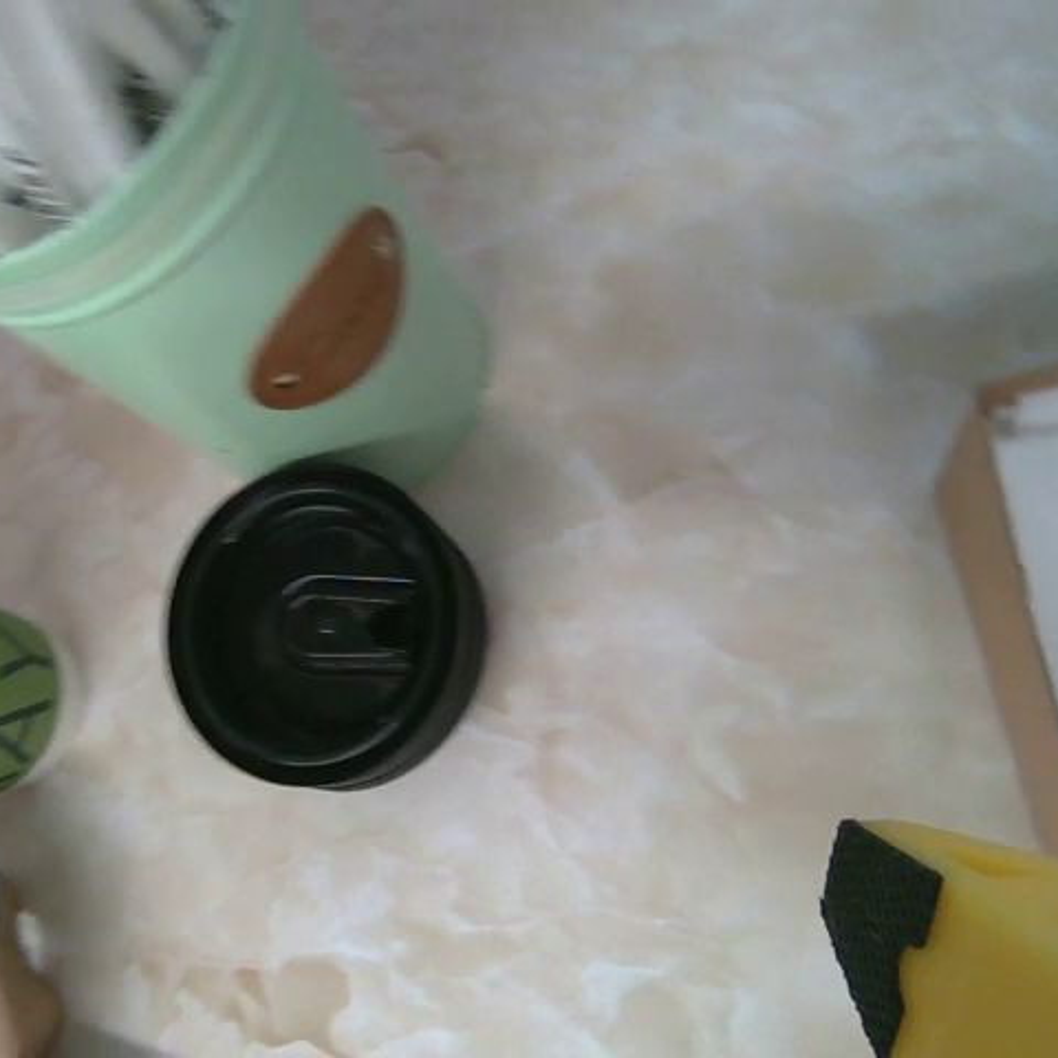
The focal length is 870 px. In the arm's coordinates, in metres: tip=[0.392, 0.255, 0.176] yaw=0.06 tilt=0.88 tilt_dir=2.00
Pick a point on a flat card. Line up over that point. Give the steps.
Flat card: at (1023, 596)
Where the gripper would land: (648, 856)
Offset right in the picture ≈ 0.088 m
Offset up in the picture ≈ 0.050 m
Picture right, in the arm's axes = (cos(yaw), sin(yaw)) = (cos(0.06), sin(0.06)) = (0.998, 0.060)
Picture up, in the arm's axes = (-sin(yaw), cos(yaw)) = (-0.060, 0.998)
Move = offset right × picture right + offset up × picture up = 0.088 × (0.998, 0.060) + 0.050 × (-0.060, 0.998) = (0.085, 0.055) m
Target = tip + move = (0.392, 0.255) + (0.085, 0.055) = (0.477, 0.310) m
Distance to move = √(0.085² + 0.055²) = 0.101 m
Lined up before the move (within 0.02 m)? 0.101 ≥ 0.02, so no
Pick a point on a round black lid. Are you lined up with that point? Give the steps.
Round black lid: at (325, 624)
Where the gripper would land: (648, 856)
Offset right in the picture ≈ -0.083 m
Offset up in the picture ≈ 0.065 m
Picture right, in the arm's axes = (cos(yaw), sin(yaw)) = (cos(0.06), sin(0.06)) = (0.998, 0.060)
Picture up, in the arm's axes = (-sin(yaw), cos(yaw)) = (-0.060, 0.998)
Move = offset right × picture right + offset up × picture up = -0.083 × (0.998, 0.060) + 0.065 × (-0.060, 0.998) = (-0.087, 0.060) m
Target = tip + move = (0.392, 0.255) + (-0.087, 0.060) = (0.305, 0.315) m
Distance to move = √((-0.087)² + 0.060²) = 0.106 m
Lined up (within 0.02 m)? 0.106 ≥ 0.02, so no
